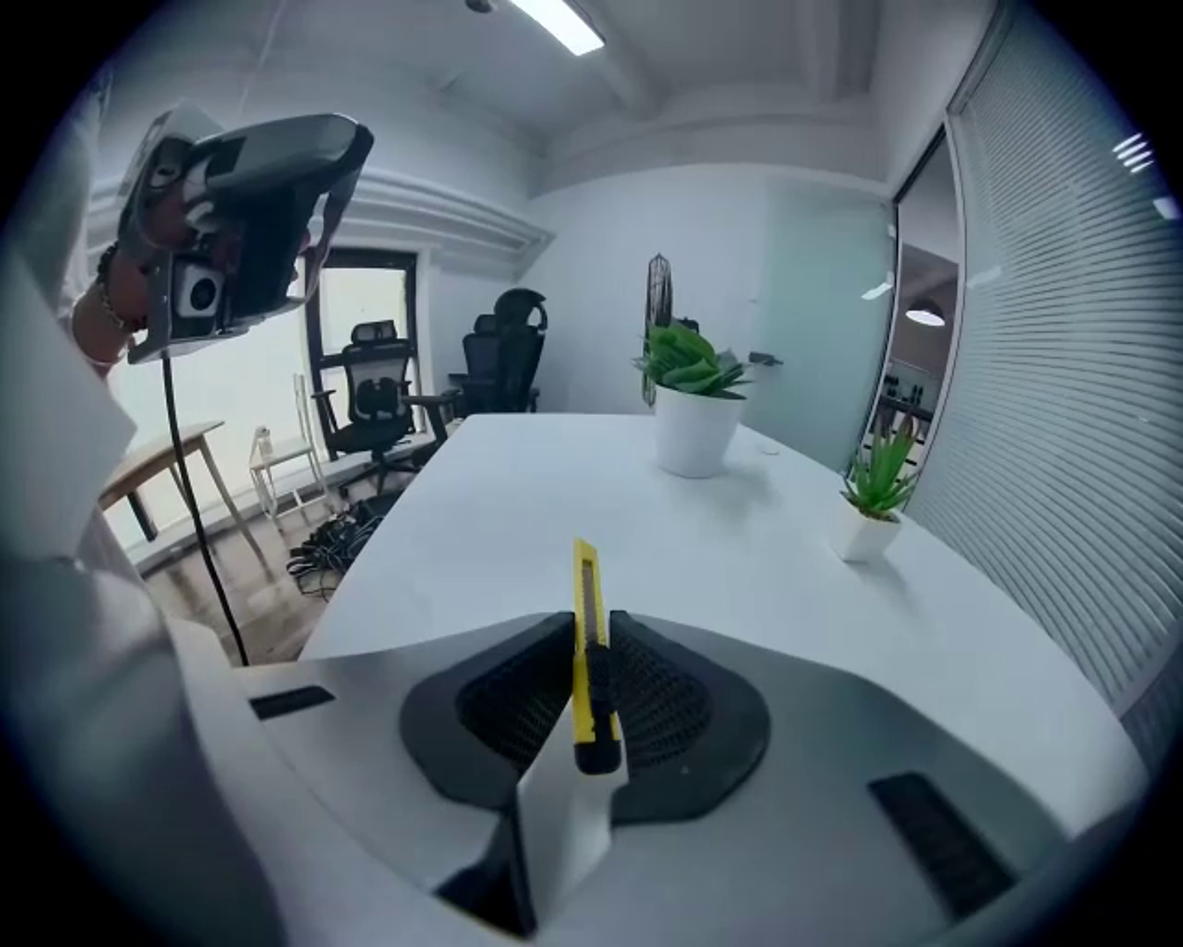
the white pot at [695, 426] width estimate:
0.082m
